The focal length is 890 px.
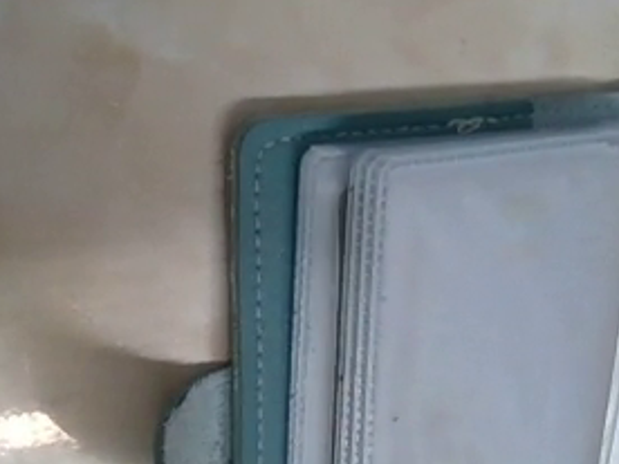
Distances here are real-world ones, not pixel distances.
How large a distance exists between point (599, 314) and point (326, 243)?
0.06 meters

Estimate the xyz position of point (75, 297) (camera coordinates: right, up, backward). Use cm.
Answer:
(-3.6, -1.0, -13.1)

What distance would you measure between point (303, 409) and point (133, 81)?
0.198 feet

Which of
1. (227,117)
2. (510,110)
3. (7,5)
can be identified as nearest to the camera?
(7,5)

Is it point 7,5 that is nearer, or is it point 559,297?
point 7,5

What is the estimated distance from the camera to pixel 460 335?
0.15 m

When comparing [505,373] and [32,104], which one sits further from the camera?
[505,373]

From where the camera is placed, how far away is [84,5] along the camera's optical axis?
121 mm

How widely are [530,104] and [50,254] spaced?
0.09m

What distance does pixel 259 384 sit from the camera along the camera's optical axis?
0.14 metres

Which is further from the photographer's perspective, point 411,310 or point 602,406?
point 602,406

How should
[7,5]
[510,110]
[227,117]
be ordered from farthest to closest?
[510,110] > [227,117] > [7,5]

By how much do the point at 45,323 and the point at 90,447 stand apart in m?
0.02

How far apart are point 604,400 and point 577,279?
0.095ft

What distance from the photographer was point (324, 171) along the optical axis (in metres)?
0.14

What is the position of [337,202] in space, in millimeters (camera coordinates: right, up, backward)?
(4, 4, -140)

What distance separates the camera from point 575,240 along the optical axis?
0.16m

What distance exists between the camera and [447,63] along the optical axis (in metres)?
0.15

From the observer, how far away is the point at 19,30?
0.12m

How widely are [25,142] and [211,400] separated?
0.173 feet

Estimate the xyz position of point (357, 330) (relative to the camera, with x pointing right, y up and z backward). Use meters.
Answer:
(0.007, -0.016, -0.143)

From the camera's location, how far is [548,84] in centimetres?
16.7

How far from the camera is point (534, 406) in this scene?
0.548ft
